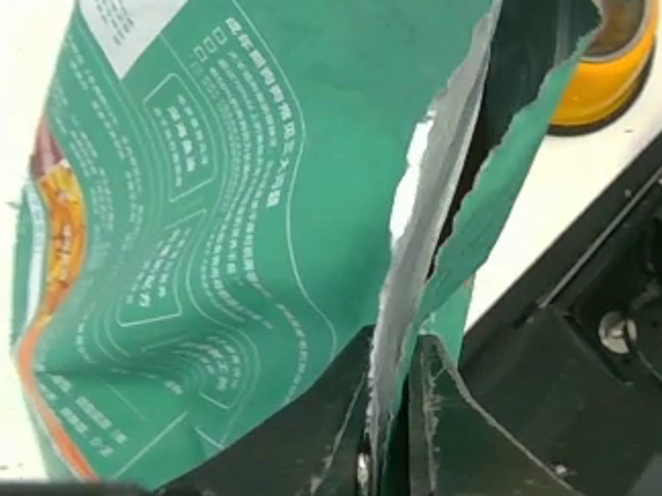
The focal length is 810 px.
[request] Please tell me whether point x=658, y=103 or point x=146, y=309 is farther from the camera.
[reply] Point x=658, y=103
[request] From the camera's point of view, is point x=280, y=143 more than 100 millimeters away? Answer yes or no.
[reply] Yes
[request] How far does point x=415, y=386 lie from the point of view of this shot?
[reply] 111 millimeters
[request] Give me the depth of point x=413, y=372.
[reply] 117 millimeters
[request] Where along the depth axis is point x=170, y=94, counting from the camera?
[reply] 221 millimeters
